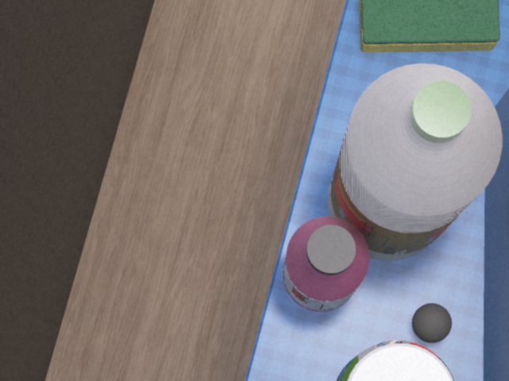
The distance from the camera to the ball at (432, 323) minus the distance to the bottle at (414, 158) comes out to two hundred thirty-one millimetres.
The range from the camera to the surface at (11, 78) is one thousand two hundred fifty-three millimetres.
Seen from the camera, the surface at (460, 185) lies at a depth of seven hundred ninety-nine millimetres.
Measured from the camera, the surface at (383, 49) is one thousand fifty-eight millimetres away.
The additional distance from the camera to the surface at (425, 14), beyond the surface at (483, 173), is two hundred thirty-five millimetres.
